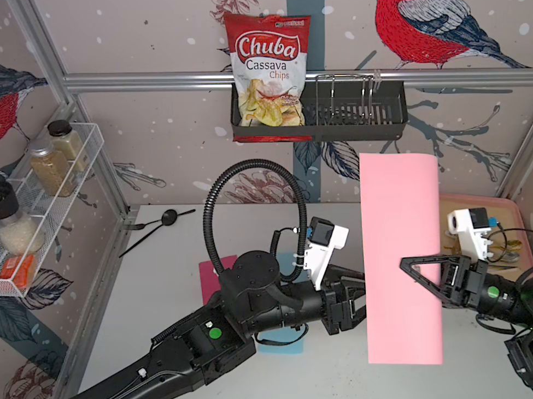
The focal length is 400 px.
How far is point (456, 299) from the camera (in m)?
0.526
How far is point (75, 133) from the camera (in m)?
0.833
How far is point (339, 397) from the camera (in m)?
0.864
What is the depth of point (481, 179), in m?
1.236
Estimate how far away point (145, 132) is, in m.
1.097
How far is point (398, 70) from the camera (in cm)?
97.5
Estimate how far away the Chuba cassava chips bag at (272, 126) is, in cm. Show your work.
Real size ~ 15.0 cm
Opposite edges: (239, 125), (305, 126)
Size in pixels = sqrt((305 - 239)**2 + (126 - 125)**2) = 66 px
Depth = focal length * real size / size in pixels = 400 * 15.0 / 66 = 90.9 cm
